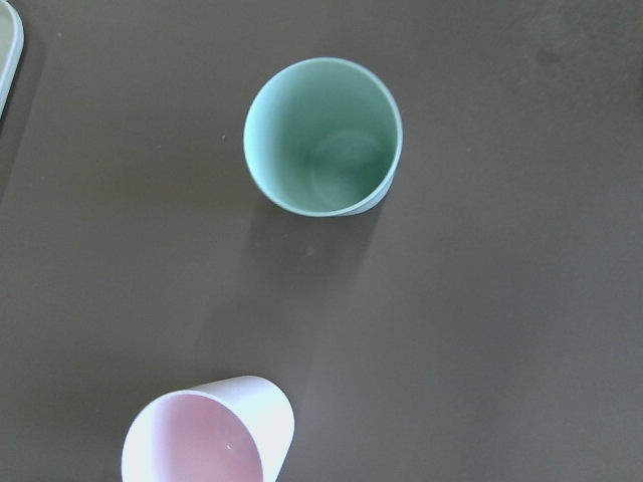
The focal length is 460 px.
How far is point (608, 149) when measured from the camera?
0.886 feet

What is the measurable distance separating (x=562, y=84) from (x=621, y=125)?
0.04m

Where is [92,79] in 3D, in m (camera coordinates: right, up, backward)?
(-0.175, 0.122, -0.353)

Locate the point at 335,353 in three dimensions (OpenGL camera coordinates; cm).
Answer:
(0.8, -7.3, -29.7)

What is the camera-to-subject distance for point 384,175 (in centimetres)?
29.3

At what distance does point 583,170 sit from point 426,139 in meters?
0.09

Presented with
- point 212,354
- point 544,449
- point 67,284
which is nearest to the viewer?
point 544,449

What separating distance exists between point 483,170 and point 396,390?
5.73 inches

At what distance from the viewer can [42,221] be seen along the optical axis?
0.35 metres

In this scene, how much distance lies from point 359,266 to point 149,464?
0.16m

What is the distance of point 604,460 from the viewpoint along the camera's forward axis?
25.8 centimetres

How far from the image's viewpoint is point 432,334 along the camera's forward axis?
11.19 inches

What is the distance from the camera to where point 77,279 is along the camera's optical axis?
1.128ft

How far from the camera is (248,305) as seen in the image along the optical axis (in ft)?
1.02

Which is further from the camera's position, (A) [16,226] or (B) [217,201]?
(A) [16,226]

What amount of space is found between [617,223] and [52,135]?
0.40 metres

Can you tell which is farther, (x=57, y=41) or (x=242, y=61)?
(x=57, y=41)

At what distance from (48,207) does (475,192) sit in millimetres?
311

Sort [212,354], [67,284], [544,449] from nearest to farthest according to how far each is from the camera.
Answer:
1. [544,449]
2. [212,354]
3. [67,284]

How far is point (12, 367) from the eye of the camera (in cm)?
35.1

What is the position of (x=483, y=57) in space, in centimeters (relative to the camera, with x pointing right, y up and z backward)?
(10.0, 11.4, -29.0)

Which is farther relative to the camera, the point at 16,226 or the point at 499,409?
the point at 16,226

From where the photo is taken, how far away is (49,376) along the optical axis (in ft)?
1.13
